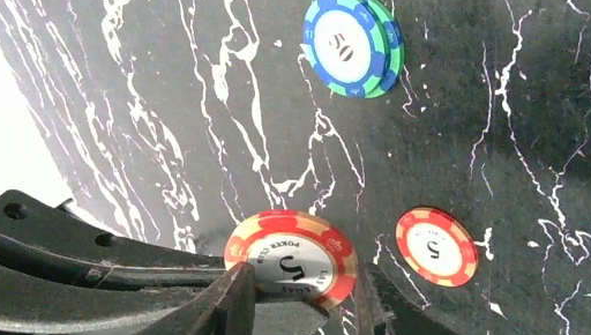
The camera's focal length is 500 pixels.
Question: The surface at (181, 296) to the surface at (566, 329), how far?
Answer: 14.9 centimeters.

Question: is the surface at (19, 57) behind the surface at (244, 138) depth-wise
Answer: Yes.

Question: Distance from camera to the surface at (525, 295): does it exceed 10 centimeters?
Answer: Yes.

